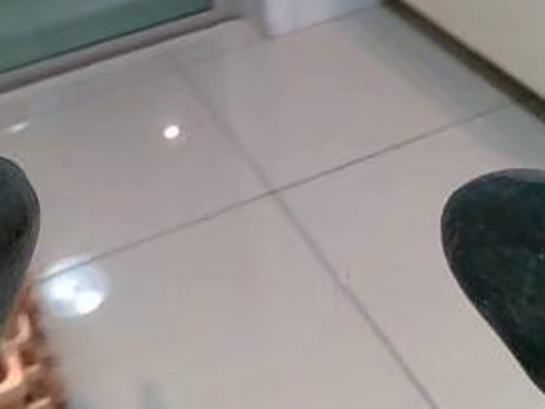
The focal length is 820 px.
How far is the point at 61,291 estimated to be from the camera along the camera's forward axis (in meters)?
1.16

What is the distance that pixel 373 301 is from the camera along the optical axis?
1104 millimetres

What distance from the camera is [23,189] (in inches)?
3.84

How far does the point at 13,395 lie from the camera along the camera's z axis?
574mm

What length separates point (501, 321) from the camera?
0.10 m

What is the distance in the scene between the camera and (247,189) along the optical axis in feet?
4.20

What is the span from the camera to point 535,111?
53.51 inches
